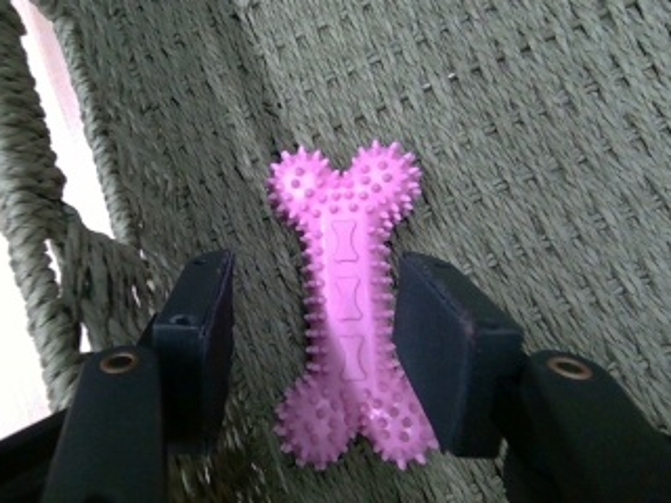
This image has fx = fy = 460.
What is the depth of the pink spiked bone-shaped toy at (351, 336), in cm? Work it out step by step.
Real size ≈ 9.0 cm
Opposite edges: (341, 172), (357, 432)
Size in pixels = √((357 - 341)² + (432 - 172)²) = 260 px
Depth = focal length · real size / size in pixels = 460 · 9.0 / 260 = 15.9 cm
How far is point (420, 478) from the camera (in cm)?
17.1
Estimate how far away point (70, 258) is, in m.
0.093
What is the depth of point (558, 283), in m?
0.173
